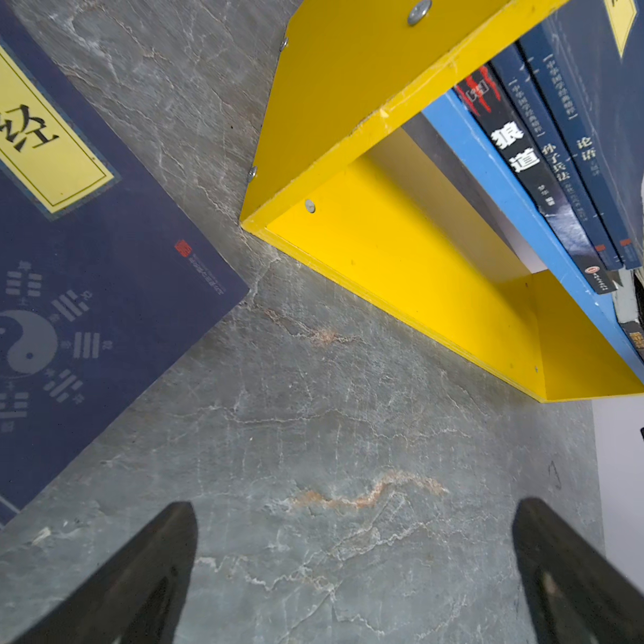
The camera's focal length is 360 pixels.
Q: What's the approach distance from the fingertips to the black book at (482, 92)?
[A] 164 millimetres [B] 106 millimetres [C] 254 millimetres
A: B
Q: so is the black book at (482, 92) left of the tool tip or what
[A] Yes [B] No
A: B
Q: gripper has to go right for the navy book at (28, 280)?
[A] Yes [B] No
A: B
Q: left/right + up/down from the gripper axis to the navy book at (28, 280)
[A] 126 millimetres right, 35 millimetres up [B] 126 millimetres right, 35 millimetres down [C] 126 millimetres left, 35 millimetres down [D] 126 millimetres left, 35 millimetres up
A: D
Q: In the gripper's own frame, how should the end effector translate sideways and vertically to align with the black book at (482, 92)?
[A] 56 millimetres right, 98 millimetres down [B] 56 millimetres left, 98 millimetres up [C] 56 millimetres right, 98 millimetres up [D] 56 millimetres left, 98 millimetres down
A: C
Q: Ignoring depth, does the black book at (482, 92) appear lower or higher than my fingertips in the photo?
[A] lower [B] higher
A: B
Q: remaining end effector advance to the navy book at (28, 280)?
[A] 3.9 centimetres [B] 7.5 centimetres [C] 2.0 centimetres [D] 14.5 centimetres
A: B
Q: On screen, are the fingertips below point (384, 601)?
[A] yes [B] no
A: B
